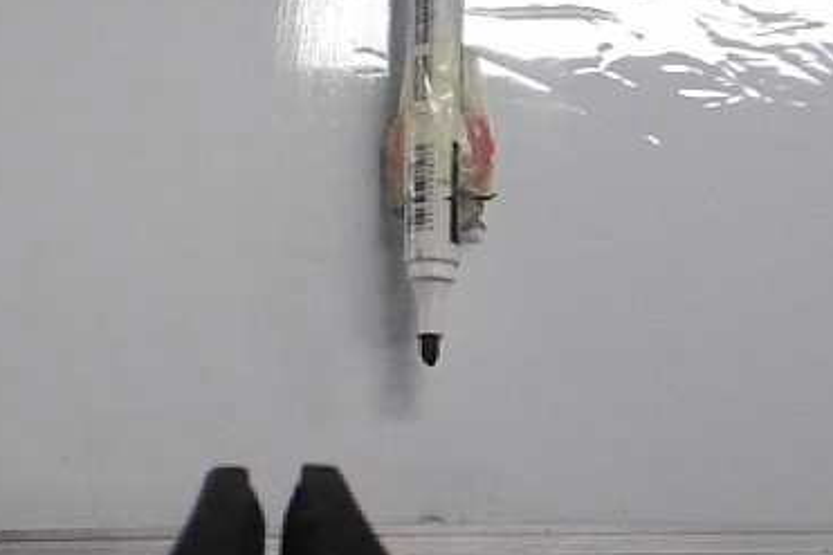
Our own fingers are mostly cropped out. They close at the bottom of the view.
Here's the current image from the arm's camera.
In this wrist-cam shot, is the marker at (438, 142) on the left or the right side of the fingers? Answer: Right
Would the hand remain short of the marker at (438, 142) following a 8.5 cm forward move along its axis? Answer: Yes
